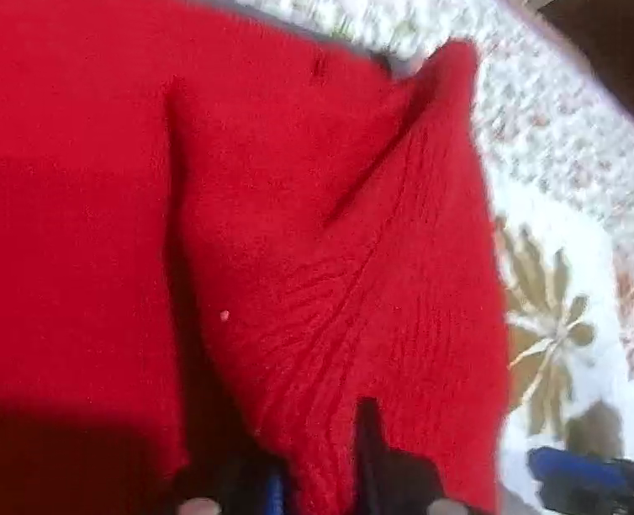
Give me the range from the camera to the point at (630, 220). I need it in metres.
0.471

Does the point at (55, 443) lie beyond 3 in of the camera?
yes

